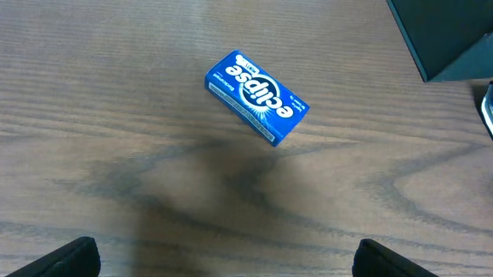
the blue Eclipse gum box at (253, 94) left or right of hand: right
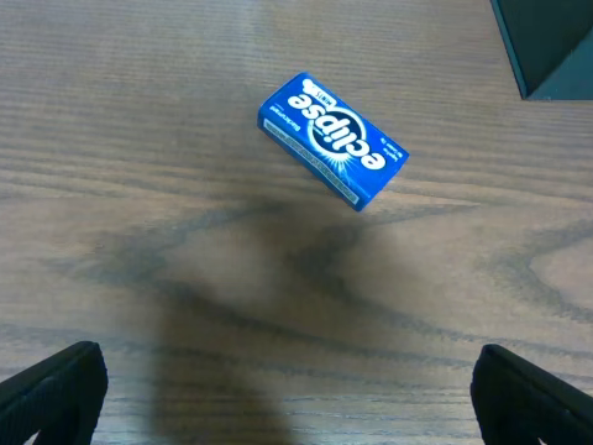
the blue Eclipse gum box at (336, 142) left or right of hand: right
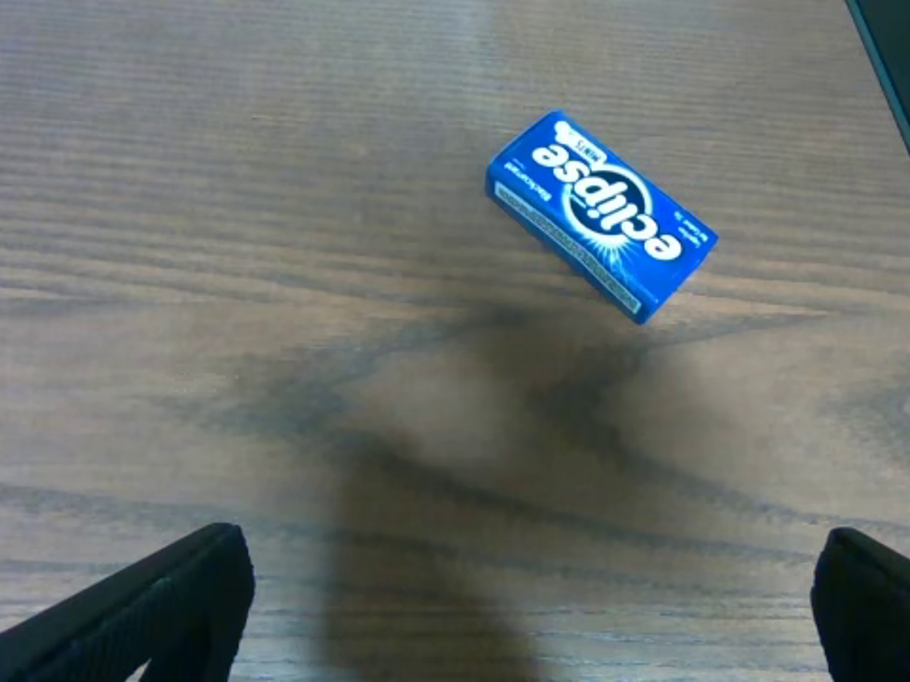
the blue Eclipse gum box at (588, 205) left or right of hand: right
